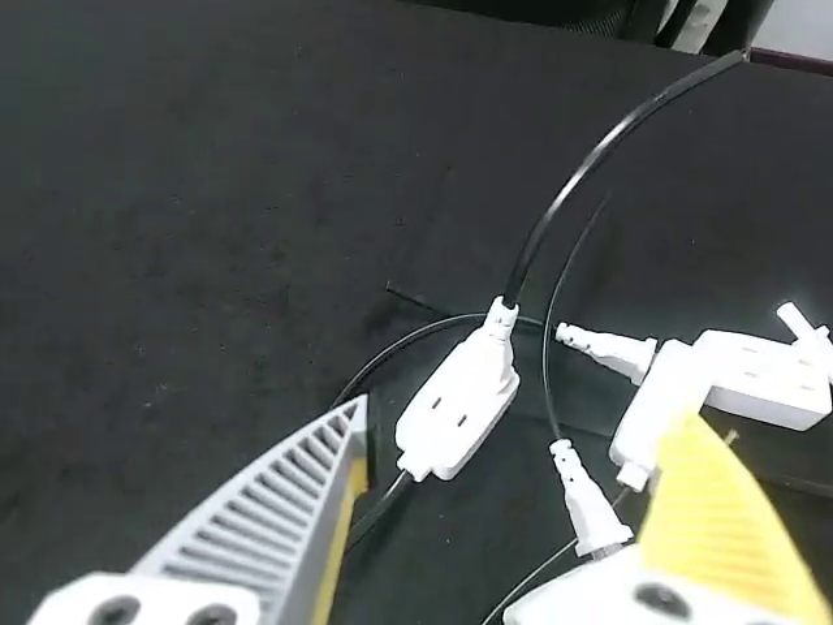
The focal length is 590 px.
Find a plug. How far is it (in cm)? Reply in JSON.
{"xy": [452, 413], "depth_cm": 22.7}
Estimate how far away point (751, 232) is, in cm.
30.3
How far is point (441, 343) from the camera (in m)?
0.266
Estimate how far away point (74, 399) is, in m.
0.250
